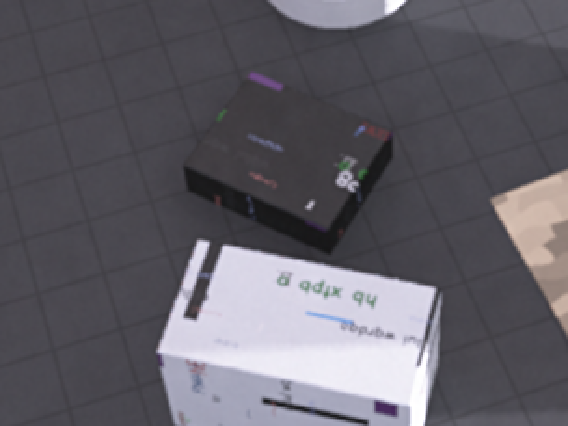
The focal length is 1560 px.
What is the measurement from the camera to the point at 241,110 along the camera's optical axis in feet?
2.91

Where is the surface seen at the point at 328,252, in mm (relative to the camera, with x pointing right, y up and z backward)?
(25, -22, -860)

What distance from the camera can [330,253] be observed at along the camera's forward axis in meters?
0.86

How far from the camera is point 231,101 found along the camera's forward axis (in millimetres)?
892

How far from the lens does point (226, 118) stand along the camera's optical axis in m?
0.89

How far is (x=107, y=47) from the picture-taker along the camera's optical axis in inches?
37.58

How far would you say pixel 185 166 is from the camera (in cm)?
87.0

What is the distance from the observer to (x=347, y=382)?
731mm

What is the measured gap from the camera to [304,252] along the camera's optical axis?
866mm

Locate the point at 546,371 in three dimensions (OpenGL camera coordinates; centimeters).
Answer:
(13.8, -8.3, -81.7)

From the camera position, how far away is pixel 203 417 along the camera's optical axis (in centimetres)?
79.5
